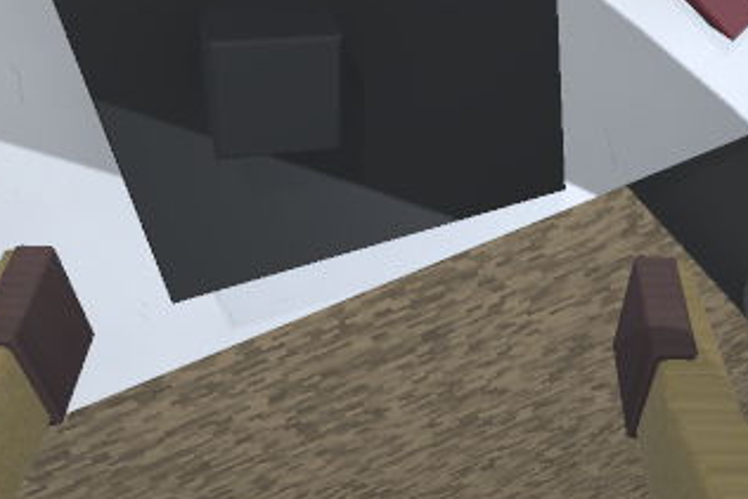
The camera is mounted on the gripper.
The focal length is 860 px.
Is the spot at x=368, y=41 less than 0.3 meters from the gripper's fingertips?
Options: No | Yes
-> Yes
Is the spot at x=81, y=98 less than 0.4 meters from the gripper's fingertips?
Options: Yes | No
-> Yes
